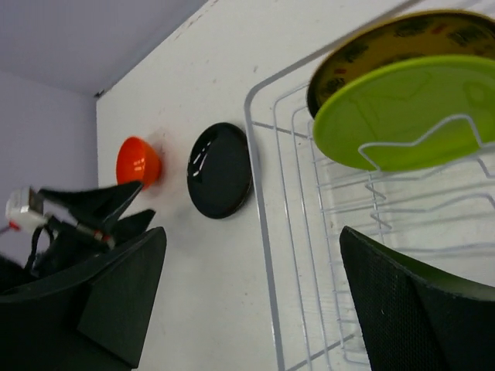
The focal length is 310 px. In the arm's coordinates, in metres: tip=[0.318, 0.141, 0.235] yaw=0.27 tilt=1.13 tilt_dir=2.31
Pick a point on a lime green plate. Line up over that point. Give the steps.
Lime green plate: at (394, 103)
Going straight down, the gripper lands at: (403, 218)
Offset right in the image ≈ 0.032 m (as if seen from straight overhead; perspective puts the point's pixel left of the landing spot)
Offset up in the image ≈ 0.085 m
Image right, in the arm's axes = (cos(yaw), sin(yaw)) = (cos(0.27), sin(0.27)) = (0.964, 0.267)
Image up, in the arm's axes = (-sin(yaw), cos(yaw)) = (-0.267, 0.964)
Move = offset right · image right + offset up · image up = 0.032 · (0.964, 0.267) + 0.085 · (-0.267, 0.964) = (0.008, 0.090) m
Target = tip + move = (0.318, 0.141) + (0.008, 0.090) = (0.326, 0.231) m
Length of the move = √(0.008² + 0.090²) = 0.090 m
Already lined up (within 0.02 m)? 0.090 ≥ 0.02, so no
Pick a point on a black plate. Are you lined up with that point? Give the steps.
Black plate: at (219, 165)
Going straight down, the gripper lands at: (403, 218)
Offset right in the image ≈ -0.267 m
Offset up in the image ≈ 0.079 m
Image right, in the arm's axes = (cos(yaw), sin(yaw)) = (cos(0.27), sin(0.27)) = (0.964, 0.267)
Image up, in the arm's axes = (-sin(yaw), cos(yaw)) = (-0.267, 0.964)
Move = offset right · image right + offset up · image up = -0.267 · (0.964, 0.267) + 0.079 · (-0.267, 0.964) = (-0.278, 0.005) m
Target = tip + move = (0.318, 0.141) + (-0.278, 0.005) = (0.040, 0.146) m
Length of the move = √((-0.278)² + 0.005²) = 0.278 m
Lined up (within 0.02 m)? 0.278 ≥ 0.02, so no
